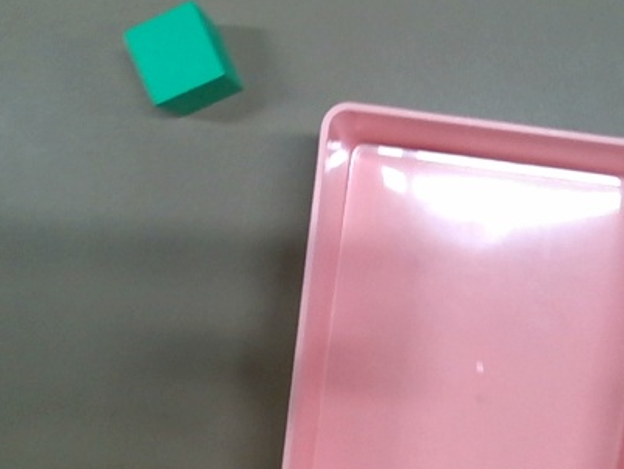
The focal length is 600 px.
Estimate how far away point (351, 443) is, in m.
0.44
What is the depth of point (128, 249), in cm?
43.1
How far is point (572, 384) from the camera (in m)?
0.43
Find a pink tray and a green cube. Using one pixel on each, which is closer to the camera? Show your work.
Pink tray: pixel (528, 294), depth ≈ 42.1 cm
Green cube: pixel (177, 48), depth ≈ 36.4 cm
Depths: 36.4 < 42.1
Closer to the camera: green cube
